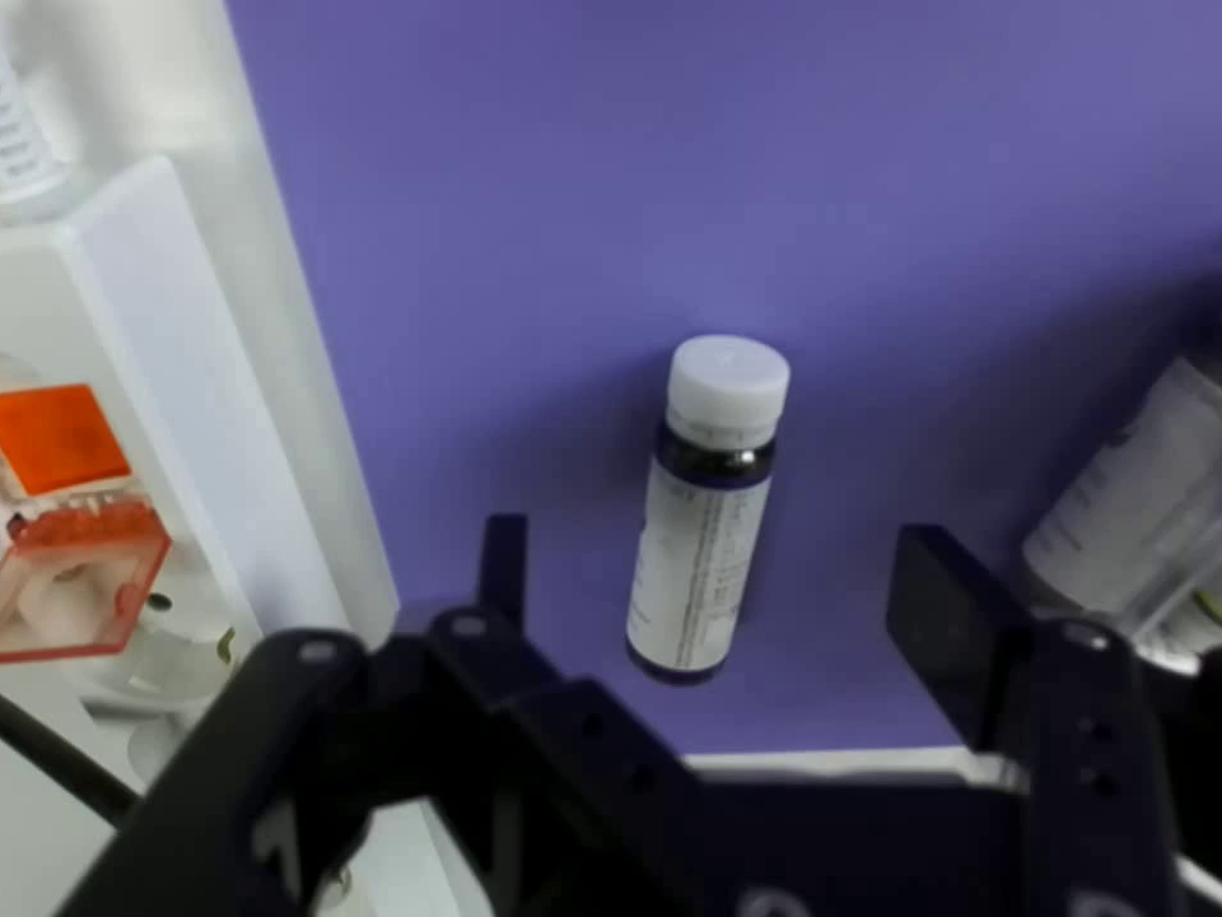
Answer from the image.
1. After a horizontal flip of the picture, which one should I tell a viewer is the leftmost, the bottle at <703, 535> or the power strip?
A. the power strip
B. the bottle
B.
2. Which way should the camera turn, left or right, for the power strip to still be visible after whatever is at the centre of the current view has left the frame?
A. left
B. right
A.
